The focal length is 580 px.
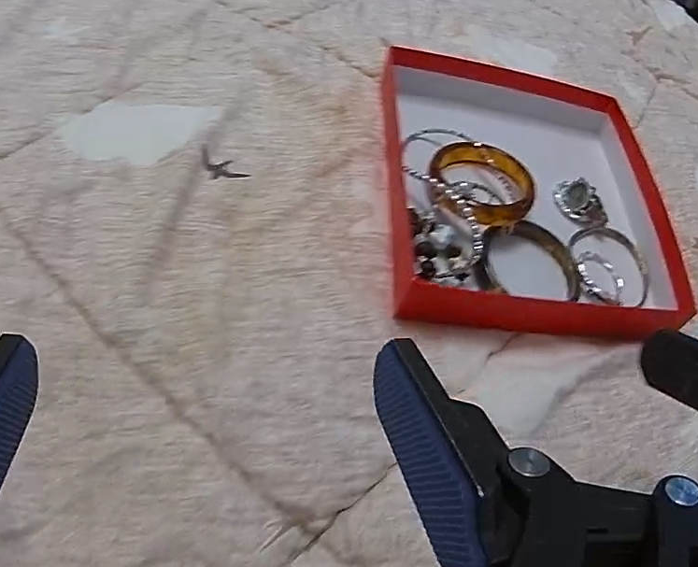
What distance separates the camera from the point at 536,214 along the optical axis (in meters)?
0.38

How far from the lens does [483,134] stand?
41.6 cm

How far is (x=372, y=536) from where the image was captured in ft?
0.82

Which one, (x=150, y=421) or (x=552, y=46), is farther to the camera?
(x=552, y=46)

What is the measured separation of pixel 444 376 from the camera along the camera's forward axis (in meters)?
0.29

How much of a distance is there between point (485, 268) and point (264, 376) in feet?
0.49

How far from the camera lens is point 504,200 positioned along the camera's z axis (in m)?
0.38

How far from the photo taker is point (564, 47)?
1.726 ft

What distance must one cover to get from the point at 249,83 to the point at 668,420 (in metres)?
0.36

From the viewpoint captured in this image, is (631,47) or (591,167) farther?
(631,47)

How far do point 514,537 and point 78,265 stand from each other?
0.28 m

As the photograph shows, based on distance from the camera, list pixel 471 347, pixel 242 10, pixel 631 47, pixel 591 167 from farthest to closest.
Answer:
pixel 631 47 > pixel 242 10 > pixel 591 167 > pixel 471 347

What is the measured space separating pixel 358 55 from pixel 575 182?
0.20 metres

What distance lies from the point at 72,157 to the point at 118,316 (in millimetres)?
122

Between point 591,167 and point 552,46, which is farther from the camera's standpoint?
point 552,46

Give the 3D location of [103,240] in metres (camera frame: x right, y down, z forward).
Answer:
(-0.136, -0.022, 0.298)

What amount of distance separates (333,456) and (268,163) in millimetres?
186

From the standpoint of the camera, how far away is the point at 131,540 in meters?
0.23

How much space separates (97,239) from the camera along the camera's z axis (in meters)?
0.30

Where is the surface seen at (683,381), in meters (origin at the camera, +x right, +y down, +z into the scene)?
(0.106, 0.034, 0.157)

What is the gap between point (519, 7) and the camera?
22.46 inches

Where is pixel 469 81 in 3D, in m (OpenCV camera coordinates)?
(0.098, -0.149, 0.418)

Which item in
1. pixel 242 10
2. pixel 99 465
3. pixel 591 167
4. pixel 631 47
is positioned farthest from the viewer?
pixel 631 47
